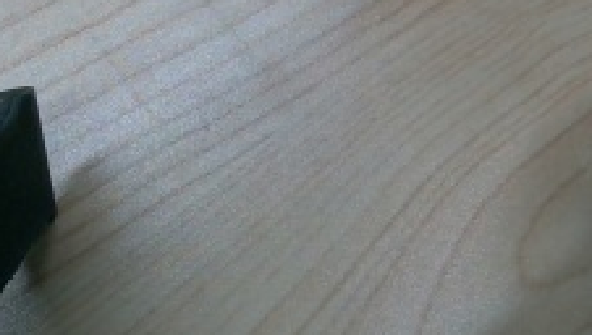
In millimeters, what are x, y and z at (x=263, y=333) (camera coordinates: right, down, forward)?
(-5, 26, 90)

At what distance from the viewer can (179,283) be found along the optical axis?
0.092 metres

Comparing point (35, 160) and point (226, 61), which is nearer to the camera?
point (35, 160)

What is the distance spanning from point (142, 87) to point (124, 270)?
0.033 meters

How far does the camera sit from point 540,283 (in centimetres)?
9.3

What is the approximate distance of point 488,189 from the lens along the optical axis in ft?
0.320

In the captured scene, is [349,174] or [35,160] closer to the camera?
[35,160]

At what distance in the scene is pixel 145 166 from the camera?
9.8 cm

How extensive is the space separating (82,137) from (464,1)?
0.076 metres

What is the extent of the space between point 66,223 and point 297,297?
0.040 meters

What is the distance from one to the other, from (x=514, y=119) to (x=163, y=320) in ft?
0.226

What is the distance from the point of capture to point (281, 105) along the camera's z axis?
3.99 inches

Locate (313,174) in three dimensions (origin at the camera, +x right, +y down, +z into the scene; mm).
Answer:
(3, 1, 98)

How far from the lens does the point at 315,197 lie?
96 millimetres

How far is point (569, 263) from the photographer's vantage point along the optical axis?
94mm

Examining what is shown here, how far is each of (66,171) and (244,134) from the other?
31mm

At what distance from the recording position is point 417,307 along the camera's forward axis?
9.1 centimetres

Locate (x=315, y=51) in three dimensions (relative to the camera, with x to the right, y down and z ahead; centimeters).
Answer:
(0.4, -2.2, 10.5)

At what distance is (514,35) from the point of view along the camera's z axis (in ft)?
0.350

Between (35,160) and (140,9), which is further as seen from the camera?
(140,9)

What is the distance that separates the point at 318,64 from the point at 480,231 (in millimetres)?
41
